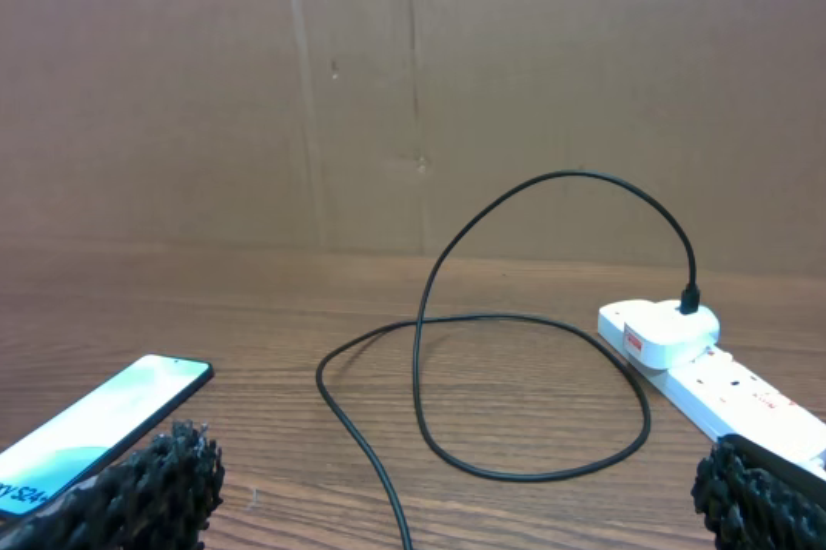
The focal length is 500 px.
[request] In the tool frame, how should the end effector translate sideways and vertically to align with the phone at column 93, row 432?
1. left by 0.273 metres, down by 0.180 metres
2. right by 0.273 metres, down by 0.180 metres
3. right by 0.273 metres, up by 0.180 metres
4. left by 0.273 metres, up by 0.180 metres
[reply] 1.
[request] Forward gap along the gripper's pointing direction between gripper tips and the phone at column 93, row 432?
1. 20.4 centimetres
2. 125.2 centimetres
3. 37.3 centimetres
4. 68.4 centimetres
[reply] 1.
